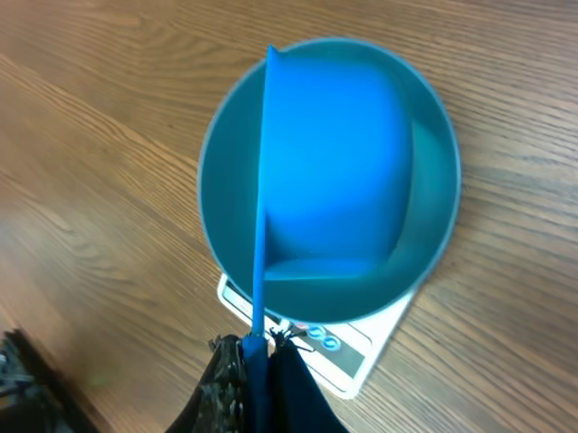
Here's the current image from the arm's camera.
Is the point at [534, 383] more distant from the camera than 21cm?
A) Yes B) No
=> A
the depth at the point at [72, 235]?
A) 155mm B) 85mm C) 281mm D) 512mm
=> D
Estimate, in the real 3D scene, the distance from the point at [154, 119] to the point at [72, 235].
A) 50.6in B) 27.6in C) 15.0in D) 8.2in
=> D
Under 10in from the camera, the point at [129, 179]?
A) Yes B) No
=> B
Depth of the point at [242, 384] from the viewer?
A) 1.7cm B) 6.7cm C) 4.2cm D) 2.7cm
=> B
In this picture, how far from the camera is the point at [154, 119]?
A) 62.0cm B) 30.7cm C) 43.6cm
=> C
